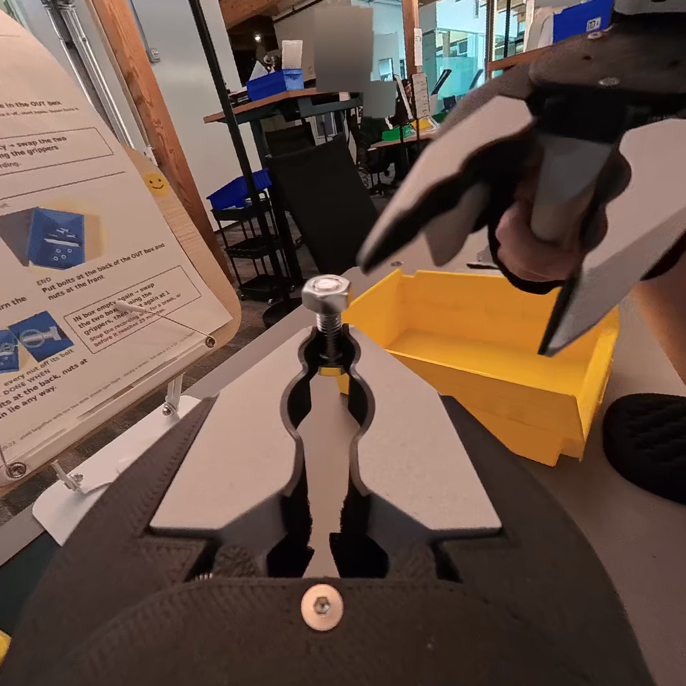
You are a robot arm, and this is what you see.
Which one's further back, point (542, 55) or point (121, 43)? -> point (121, 43)
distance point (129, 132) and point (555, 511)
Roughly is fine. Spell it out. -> two hundred four inches
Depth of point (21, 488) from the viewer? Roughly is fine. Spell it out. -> fifty-eight inches
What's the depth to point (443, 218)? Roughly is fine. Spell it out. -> six inches
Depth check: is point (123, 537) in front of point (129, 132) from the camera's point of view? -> yes
